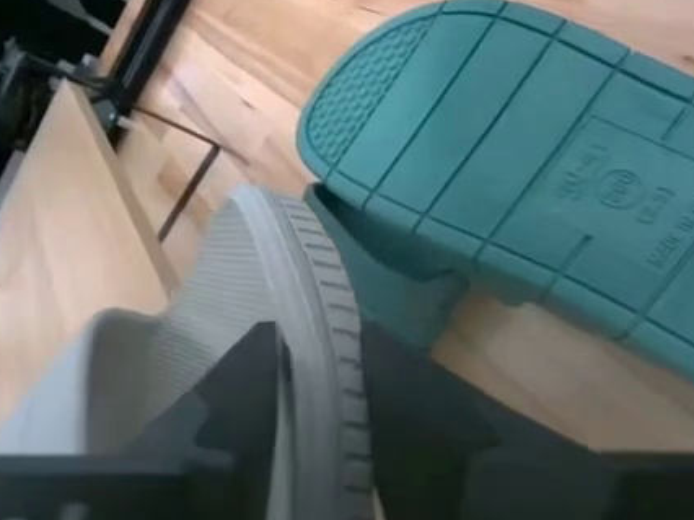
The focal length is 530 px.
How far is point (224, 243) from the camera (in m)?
0.137
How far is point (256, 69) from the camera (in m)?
0.476
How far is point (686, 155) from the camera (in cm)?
17.0
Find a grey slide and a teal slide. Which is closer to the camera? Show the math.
Grey slide: at (269, 277), depth ≈ 10.3 cm
Teal slide: at (588, 173), depth ≈ 18.3 cm
Depths: 10.3 < 18.3
Closer to the camera: grey slide
